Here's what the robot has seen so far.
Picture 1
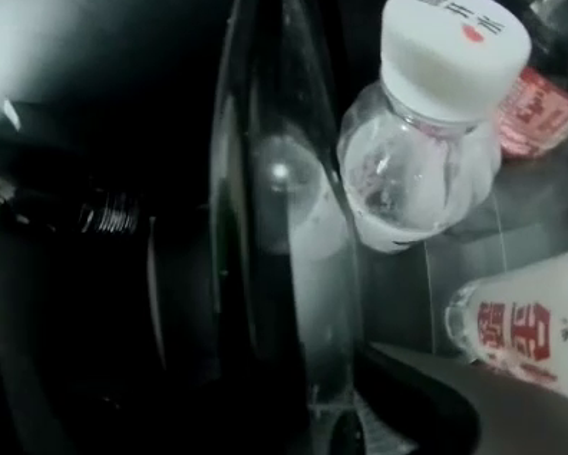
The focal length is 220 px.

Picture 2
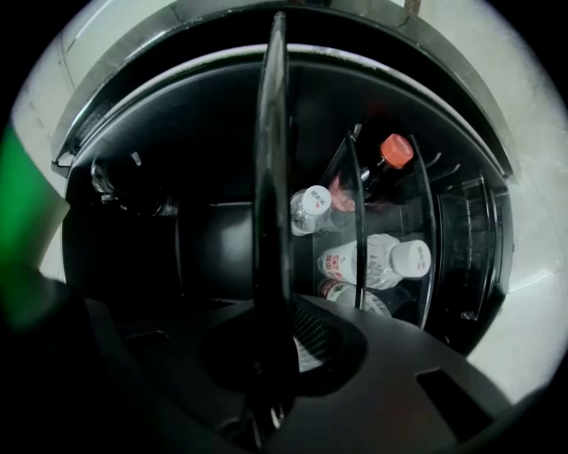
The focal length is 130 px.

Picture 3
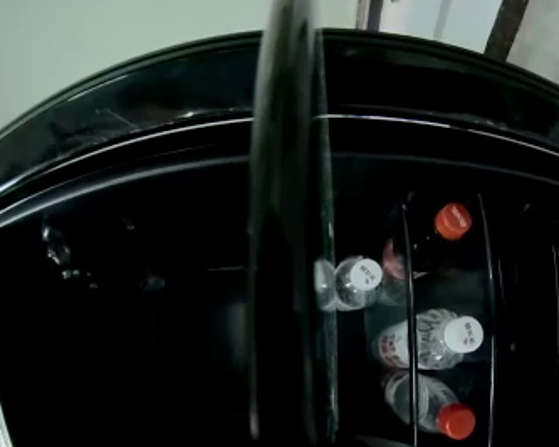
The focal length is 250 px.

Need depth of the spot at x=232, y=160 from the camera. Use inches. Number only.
7.6
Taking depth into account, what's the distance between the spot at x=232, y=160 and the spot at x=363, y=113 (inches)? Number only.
3.7
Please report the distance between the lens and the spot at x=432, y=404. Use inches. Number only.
6.7
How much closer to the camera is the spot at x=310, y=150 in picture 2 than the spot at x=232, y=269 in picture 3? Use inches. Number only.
12.6
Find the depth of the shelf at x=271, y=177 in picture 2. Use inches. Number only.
2.7
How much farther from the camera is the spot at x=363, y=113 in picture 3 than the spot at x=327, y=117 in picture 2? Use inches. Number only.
2.4
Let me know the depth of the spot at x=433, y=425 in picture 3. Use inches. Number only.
6.0
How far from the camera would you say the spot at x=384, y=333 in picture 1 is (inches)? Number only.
7.2
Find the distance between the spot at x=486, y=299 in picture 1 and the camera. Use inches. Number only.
3.2
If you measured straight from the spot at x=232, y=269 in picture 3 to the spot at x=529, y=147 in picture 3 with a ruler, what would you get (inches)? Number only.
17.7
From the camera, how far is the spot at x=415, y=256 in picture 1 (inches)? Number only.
7.2
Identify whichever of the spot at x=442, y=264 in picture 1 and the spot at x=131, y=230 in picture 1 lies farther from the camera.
spot at x=131, y=230 in picture 1
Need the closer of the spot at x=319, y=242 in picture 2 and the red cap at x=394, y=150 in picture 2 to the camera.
red cap at x=394, y=150 in picture 2
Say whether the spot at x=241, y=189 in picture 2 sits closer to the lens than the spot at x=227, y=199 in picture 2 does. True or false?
True
